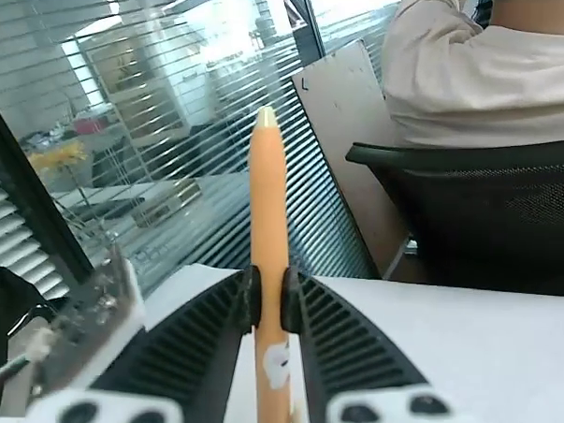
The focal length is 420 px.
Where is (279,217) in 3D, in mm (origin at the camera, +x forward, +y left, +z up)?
(138, 1, -2)

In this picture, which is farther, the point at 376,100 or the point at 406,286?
the point at 376,100

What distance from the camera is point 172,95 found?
3.040 ft

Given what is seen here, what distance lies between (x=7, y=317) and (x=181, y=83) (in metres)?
0.627

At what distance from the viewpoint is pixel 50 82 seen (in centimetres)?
74.6

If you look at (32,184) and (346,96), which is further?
(346,96)

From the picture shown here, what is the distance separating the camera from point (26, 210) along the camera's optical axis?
671 millimetres

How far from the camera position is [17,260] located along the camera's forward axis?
0.667 m

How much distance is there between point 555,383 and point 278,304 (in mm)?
379

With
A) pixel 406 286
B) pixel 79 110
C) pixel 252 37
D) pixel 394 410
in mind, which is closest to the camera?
pixel 394 410

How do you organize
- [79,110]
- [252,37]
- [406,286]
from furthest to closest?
[252,37], [79,110], [406,286]

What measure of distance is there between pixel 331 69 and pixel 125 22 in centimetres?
60.6

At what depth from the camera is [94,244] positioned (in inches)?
31.59

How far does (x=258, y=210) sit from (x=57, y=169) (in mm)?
731

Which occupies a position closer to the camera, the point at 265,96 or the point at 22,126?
the point at 22,126

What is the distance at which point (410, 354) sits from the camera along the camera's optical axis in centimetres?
47.2

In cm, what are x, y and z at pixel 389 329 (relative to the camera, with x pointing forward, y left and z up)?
(51.3, -13.1, -14.4)

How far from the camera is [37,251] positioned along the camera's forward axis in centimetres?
69.0

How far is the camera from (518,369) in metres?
0.413

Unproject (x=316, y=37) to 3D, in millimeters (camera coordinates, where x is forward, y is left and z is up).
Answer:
(1232, -101, 506)

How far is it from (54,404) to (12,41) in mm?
807

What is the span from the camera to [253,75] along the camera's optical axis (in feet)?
3.644

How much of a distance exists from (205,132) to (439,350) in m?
0.721
